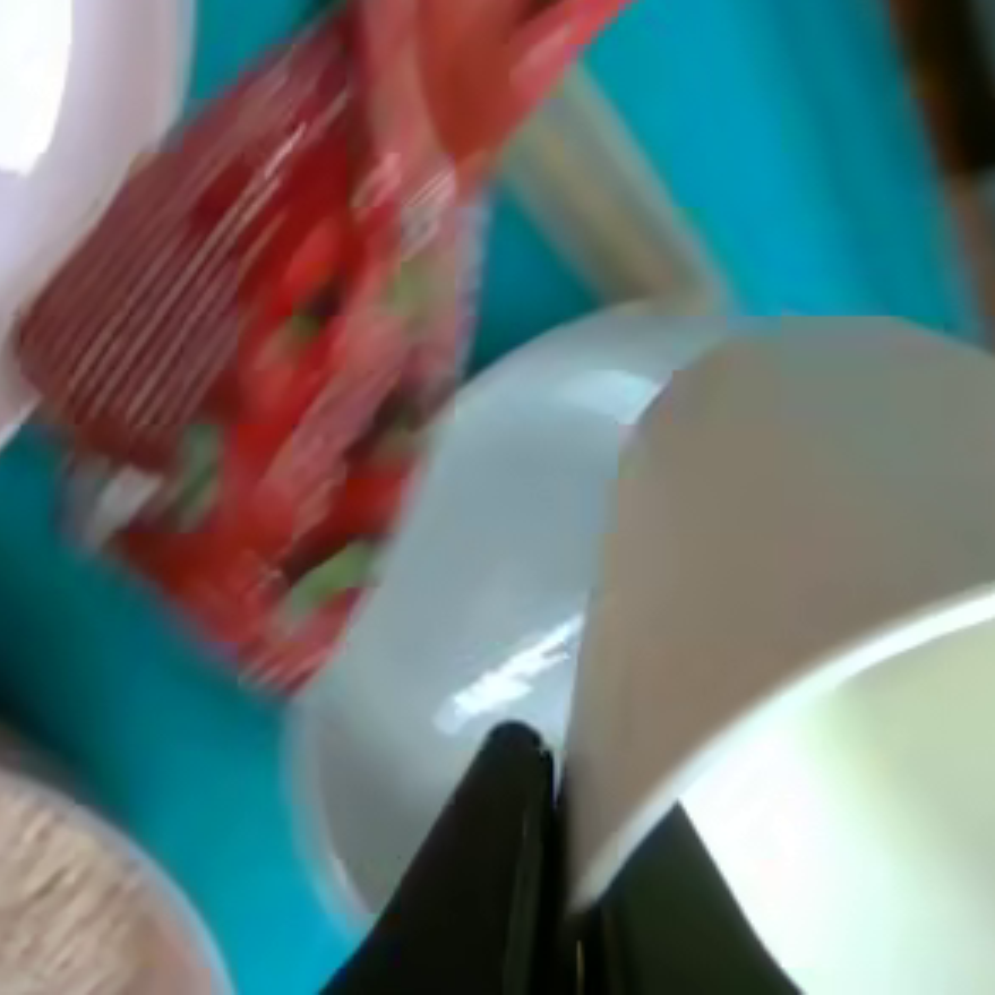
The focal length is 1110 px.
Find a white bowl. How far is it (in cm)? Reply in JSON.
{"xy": [453, 660], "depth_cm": 21.2}
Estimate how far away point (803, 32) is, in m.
0.224
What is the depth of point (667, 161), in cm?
22.0
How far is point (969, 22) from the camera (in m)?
0.230
